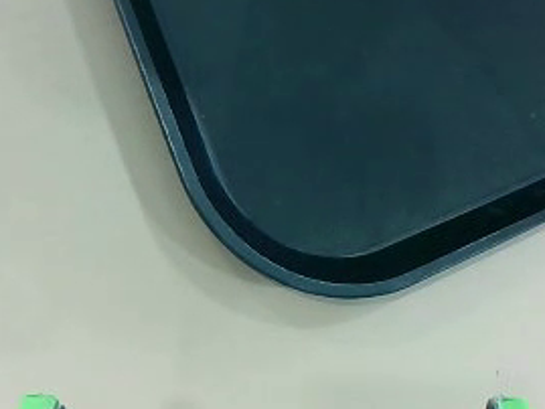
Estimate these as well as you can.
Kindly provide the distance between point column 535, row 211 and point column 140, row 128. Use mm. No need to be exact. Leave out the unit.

148

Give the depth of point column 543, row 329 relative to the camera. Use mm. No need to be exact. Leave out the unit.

269

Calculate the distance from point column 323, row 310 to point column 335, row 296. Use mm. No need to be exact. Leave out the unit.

13

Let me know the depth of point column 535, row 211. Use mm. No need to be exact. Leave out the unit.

264

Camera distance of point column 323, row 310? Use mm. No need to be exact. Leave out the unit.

247

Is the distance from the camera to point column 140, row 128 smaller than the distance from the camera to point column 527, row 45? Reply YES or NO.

YES

